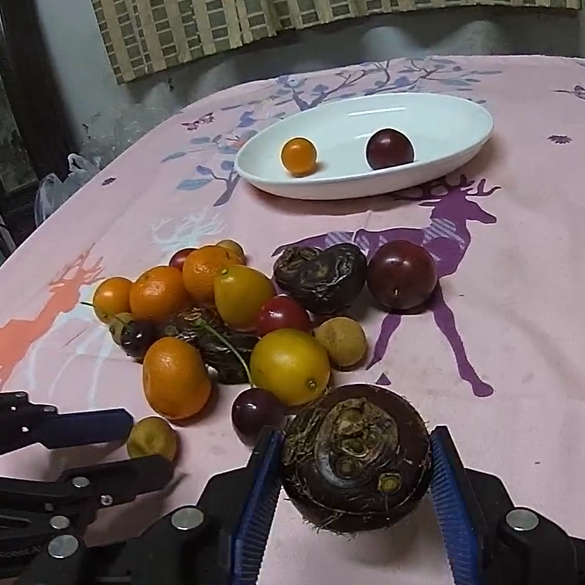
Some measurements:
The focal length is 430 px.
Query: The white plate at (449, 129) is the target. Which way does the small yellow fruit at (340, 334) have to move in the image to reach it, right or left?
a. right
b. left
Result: a
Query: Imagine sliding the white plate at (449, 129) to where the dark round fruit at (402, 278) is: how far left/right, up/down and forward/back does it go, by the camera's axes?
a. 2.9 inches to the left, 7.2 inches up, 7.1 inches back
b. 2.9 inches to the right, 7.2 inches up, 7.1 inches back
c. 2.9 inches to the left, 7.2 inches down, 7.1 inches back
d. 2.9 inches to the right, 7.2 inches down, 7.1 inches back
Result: c
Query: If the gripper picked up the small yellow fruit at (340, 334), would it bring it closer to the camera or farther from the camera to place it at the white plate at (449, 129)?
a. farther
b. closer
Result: a
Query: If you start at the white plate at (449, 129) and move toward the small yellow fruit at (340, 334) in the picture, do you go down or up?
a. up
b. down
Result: b
